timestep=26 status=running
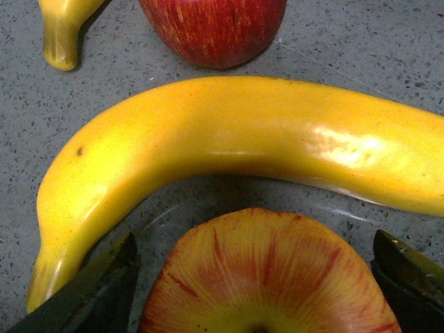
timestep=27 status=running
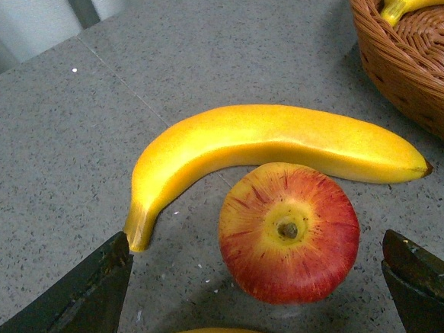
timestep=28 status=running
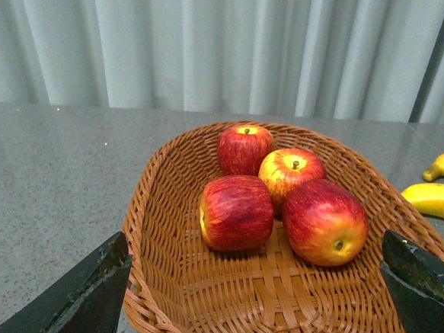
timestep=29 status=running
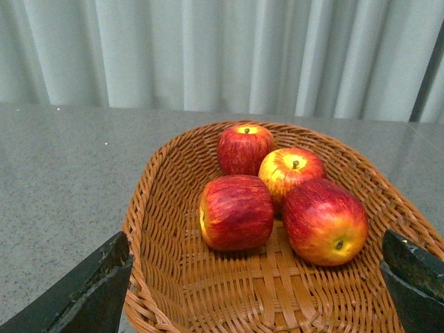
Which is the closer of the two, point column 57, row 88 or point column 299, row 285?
point column 299, row 285
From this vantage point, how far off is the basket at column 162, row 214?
~0.287 metres
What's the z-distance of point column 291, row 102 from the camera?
~0.670 metres
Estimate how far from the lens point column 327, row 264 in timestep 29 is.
~0.259 metres
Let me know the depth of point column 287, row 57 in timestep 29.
~0.631 metres
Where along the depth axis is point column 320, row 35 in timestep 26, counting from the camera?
~0.159 metres
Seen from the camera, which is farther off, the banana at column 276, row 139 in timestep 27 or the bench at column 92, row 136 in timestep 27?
the bench
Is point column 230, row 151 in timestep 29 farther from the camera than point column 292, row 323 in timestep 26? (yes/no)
yes
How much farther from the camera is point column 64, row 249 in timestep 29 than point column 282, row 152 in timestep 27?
0.107 metres
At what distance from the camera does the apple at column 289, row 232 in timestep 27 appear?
~0.129 metres
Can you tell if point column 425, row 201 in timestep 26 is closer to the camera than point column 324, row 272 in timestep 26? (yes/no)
no
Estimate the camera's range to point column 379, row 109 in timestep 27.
~0.236 metres
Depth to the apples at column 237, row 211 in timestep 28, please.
~0.249 metres
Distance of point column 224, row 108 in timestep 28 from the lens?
~0.690 metres
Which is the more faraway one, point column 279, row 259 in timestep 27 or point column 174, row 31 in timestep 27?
point column 174, row 31 in timestep 27
